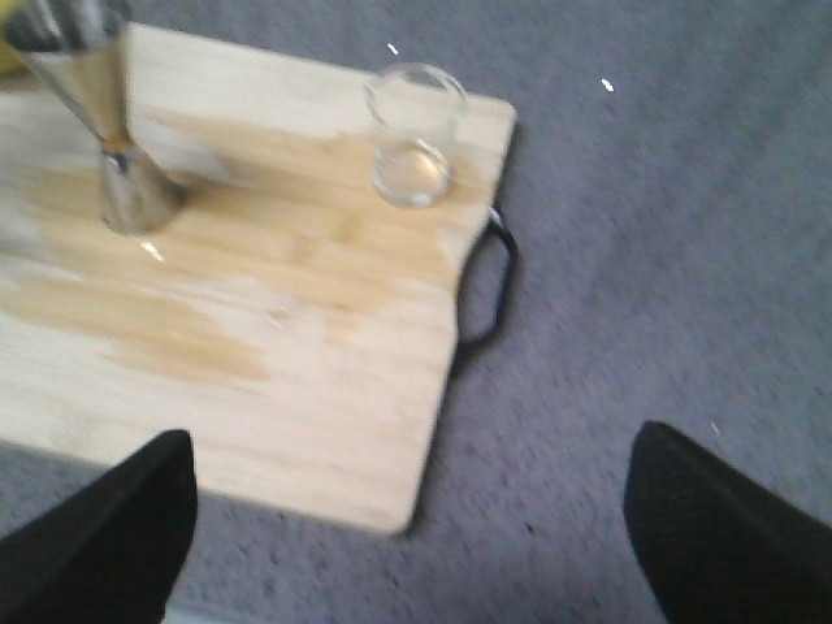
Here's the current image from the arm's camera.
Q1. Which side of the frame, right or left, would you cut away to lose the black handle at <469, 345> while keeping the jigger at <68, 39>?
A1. right

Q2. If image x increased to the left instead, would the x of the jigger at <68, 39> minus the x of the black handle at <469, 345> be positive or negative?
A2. positive

